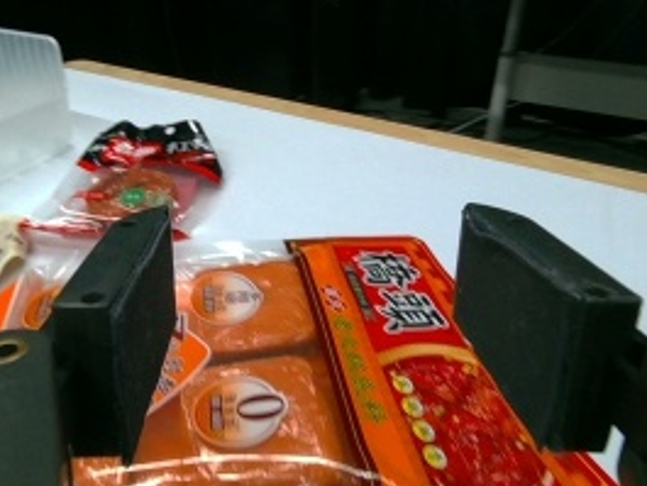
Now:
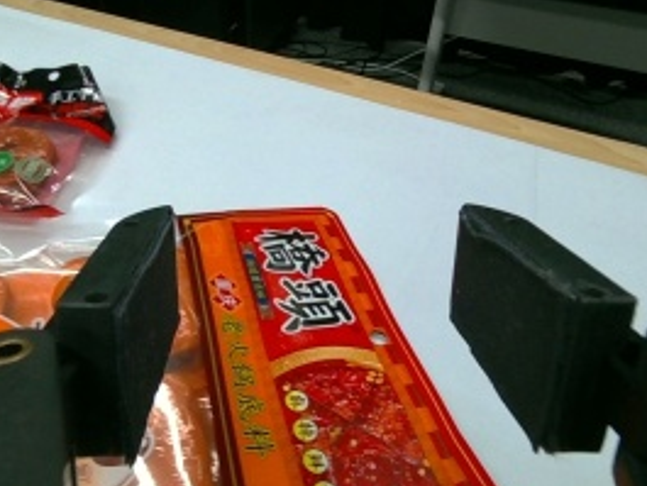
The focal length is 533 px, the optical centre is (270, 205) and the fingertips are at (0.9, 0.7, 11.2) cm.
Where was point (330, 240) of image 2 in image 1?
[420, 261]
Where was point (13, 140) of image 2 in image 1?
[144, 180]
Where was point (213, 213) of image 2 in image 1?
[316, 238]
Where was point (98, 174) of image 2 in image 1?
[211, 209]
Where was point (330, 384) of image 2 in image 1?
[431, 373]
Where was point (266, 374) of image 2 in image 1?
[374, 362]
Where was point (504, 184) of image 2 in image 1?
[579, 219]
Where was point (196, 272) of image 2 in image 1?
[308, 282]
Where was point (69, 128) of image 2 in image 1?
[185, 171]
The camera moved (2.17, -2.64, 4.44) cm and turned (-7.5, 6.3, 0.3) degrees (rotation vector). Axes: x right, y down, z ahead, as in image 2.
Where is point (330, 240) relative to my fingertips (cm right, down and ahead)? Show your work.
In image 1: (420, 261)
Lens distortion: small
Corrected for the turn = (420, 261) rotated by (7.5, -6.3, -0.3) degrees = (358, 190)
Parallax in y = 190 − 240 = -50 px
Pixels from centre = 190 − 205 = -15 px
Depth = (focal length × move down − pixels from centre × move ahead) ÷ parallax = (533 × (-2.64) − (-15) × 4.44) ÷ (-50) = (-1407.12 − (-66.6)) ÷ (-50) = -1340.52 ÷ (-50) = 26.8 cm
Right of the camera = (x − centre x) × depth ÷ focal length = (330 − 270) × 26.8 ÷ 533 = 3.0 cm
Down from the camera = (y − centre y) × depth ÷ focal length = (240 − 205) × 26.8 ÷ 533 = 1.8 cm
Offset = (right, down, depth) − fingertips = (3.0, 1.8, 26.8) − (0.9, 0.7, 11.2) = (2.1, 1.1, 15.6) cm
Between the fingers? no
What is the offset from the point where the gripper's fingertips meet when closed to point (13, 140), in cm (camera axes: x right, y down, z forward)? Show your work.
In image 1: (144, 180)
Lens distortion: small
Corrected for the turn = (144, 180) rotated by (7.5, -6.3, -0.3) degrees = (77, 108)
Parallax in x = 77 − 13 = 64 px
Pixels from centre = 77 − 270 = -193 px
Depth = (focal length × move right − pixels from centre × move ahead) ÷ parallax = (533 × 2.17 − (-193) × 4.44) ÷ 64 = (1156.61 − (-856.92)) ÷ 64 = 2013.53 ÷ 64 = 31.5 cm
Right of the camera = (x − centre x) × depth ÷ focal length = (13 − 270) × 31.5 ÷ 533 = -15.2 cm
Down from the camera = (y − centre y) × depth ÷ focal length = (140 − 205) × 31.5 ÷ 533 = -3.8 cm
Offset = (right, down, depth) − fingertips = (-15.2, -3.8, 31.5) − (0.9, 0.7, 11.2) = (-16.1, -4.5, 20.3) cm
Between the fingers? no
